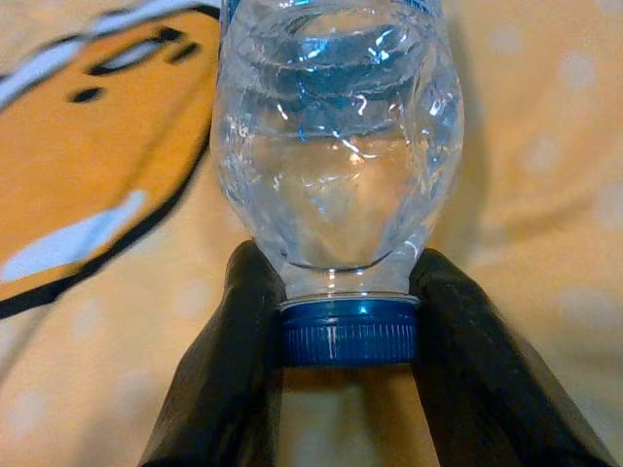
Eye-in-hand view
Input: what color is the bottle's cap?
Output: The cap is blue.
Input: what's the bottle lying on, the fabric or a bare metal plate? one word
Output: Fabric
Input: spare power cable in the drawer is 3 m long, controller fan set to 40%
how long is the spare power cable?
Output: The spare power cable is 3 m long.
Input: What's the camera's distance to the spot at pixel <487, 21>?
Output: About 12.7 centimeters.
Input: How far is the blue cap near <348, 329> from the spot at pixel <115, 239>?
Output: About 7.7 centimeters.
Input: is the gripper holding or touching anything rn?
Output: It has a clear plastic bottle between its fingers, at the cap end.
